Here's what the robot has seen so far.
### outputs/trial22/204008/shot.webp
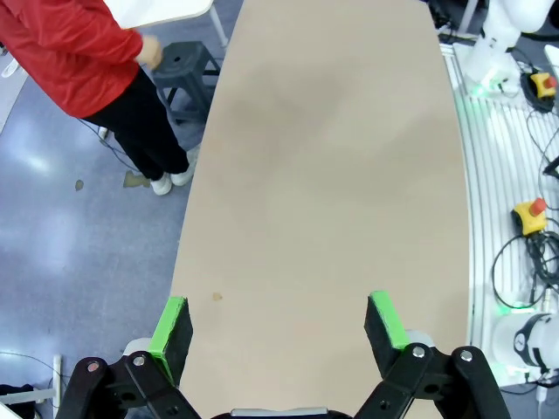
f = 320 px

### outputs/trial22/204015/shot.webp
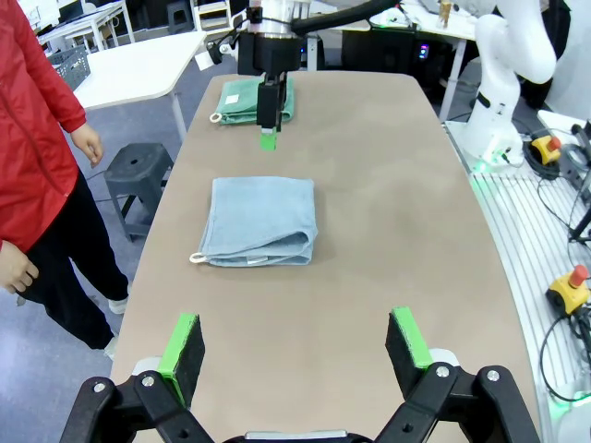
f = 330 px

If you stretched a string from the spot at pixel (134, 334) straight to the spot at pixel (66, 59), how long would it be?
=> 1.262 m
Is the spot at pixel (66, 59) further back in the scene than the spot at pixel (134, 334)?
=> yes
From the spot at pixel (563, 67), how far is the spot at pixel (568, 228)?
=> 2.761 m
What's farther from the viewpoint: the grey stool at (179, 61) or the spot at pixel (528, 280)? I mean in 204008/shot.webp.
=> the grey stool at (179, 61)
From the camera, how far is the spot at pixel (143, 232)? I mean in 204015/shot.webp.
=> 1.606 m
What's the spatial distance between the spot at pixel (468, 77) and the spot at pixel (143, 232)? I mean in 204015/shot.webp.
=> 3.158 m
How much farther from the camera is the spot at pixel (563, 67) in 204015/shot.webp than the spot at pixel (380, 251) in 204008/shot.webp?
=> 1.560 m
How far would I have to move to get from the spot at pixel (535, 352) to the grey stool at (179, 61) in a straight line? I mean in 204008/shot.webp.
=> 1.778 m
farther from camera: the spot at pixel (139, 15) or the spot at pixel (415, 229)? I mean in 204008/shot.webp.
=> the spot at pixel (139, 15)
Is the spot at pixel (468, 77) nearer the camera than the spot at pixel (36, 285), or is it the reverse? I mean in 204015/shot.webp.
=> the spot at pixel (36, 285)
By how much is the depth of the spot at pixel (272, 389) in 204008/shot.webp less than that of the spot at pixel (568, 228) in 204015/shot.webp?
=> 0.163 m
